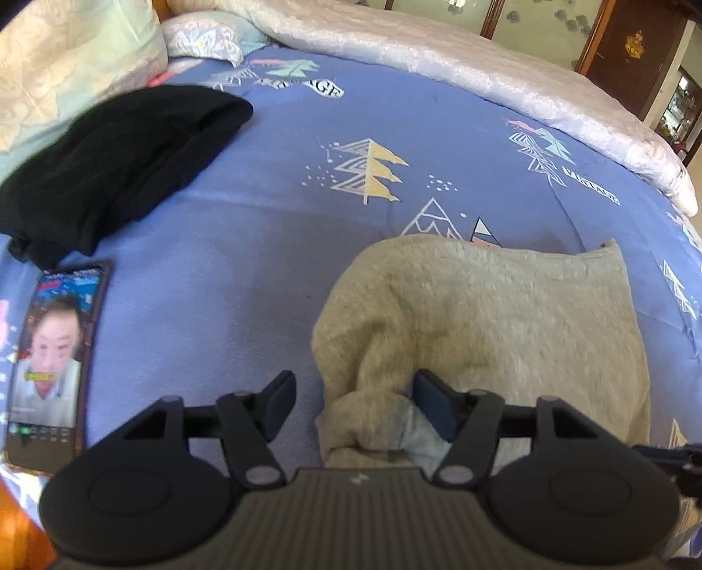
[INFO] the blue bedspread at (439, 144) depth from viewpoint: 43.1cm
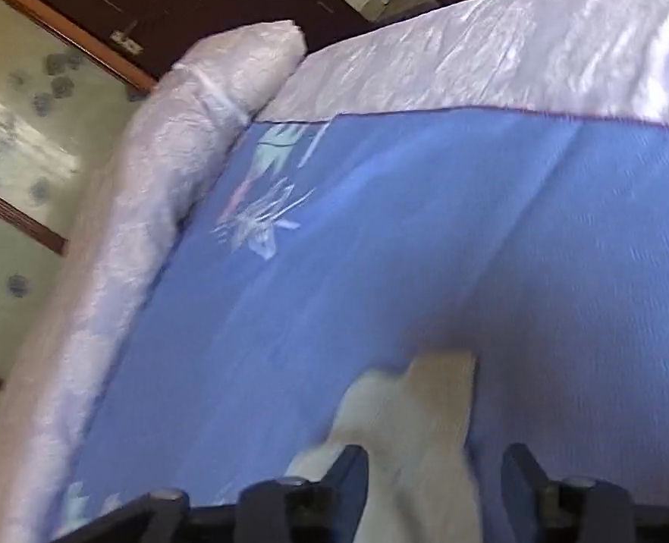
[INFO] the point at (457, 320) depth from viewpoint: 27.5cm
